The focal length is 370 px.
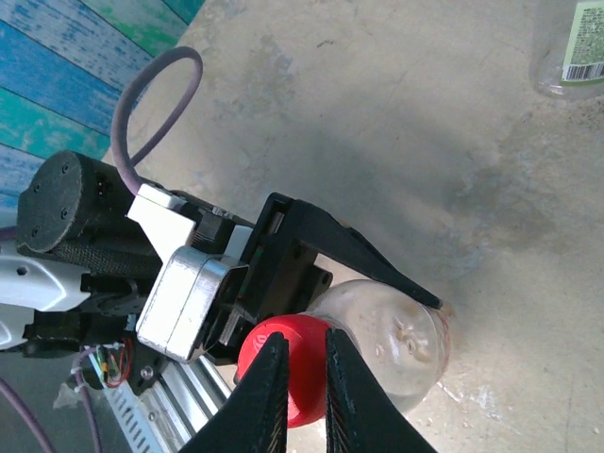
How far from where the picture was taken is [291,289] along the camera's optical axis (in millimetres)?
229

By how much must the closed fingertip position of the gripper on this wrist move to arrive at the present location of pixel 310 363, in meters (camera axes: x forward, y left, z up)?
(0.007, -0.001, -0.006)

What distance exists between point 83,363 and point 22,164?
1.101 feet

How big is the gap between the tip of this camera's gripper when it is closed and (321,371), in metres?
0.012

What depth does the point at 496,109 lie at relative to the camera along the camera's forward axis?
330 mm

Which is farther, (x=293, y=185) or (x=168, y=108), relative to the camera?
(x=168, y=108)

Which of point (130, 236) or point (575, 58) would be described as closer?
point (130, 236)

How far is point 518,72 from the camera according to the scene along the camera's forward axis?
0.328 meters

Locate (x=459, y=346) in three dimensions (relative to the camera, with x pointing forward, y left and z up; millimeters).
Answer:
(302, -129, -101)

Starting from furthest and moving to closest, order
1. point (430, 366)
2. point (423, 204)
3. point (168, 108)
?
point (168, 108), point (423, 204), point (430, 366)

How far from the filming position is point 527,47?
0.330 m

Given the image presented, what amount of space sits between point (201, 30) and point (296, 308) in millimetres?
493

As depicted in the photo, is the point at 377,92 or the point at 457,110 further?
the point at 377,92

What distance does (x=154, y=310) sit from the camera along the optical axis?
0.470 ft

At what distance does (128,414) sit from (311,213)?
0.408 m

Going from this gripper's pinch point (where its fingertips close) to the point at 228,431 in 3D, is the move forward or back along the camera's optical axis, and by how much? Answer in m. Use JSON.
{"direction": "back", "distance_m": 0.042}

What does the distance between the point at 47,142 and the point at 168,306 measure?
603 millimetres

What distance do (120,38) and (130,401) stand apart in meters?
0.534

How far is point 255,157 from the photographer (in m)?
0.450

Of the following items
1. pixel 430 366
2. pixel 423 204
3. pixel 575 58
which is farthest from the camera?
pixel 423 204

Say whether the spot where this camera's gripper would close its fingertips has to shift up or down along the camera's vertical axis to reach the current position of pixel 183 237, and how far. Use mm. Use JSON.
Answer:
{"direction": "up", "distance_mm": 27}

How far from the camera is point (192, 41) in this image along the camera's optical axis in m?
0.561

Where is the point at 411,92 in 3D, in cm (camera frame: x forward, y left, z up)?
(37.3, -11.0, 13.3)

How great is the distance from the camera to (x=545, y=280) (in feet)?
0.932

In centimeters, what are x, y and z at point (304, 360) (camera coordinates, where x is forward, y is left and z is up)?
(10.2, -0.1, -3.8)

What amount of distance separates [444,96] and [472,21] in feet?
0.268

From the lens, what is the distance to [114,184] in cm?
20.5
